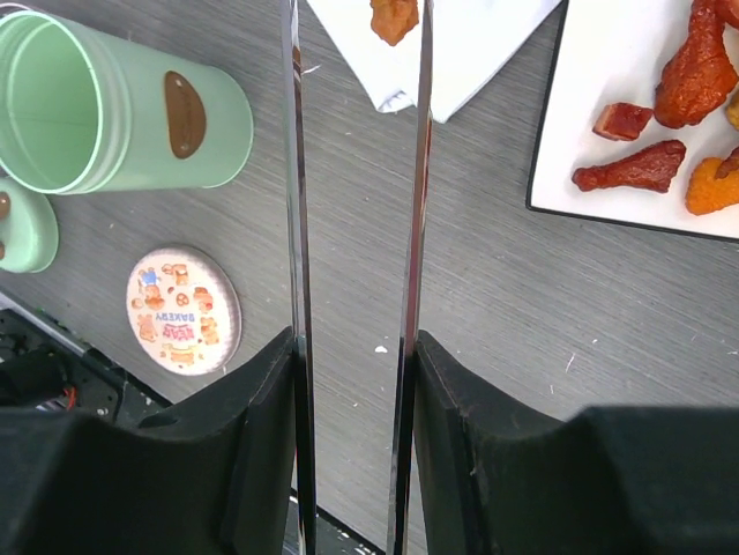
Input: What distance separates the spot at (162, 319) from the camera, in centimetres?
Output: Depth: 46.1 centimetres.
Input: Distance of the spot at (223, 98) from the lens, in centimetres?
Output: The camera is 35.8 centimetres from the spot at (223, 98).
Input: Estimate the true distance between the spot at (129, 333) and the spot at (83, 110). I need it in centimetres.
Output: About 25.0 centimetres, straight-line.
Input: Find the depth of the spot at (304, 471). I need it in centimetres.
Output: It's roughly 11.8 centimetres from the lens.
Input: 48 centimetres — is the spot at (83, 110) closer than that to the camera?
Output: Yes.
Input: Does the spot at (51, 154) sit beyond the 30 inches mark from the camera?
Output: No.
